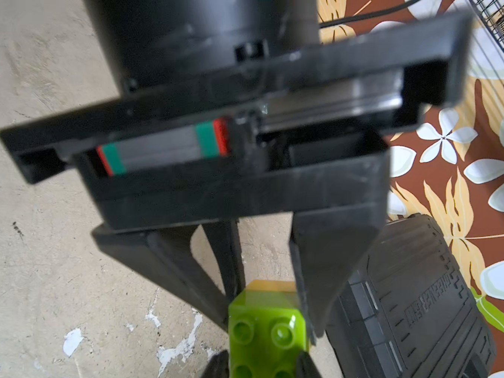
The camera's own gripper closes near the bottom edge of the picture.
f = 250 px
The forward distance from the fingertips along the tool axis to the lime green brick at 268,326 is 0.008 metres.
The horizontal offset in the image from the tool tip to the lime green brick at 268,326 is 0.003 metres to the right.
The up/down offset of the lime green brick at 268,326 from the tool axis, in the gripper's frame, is 0.011 metres up.
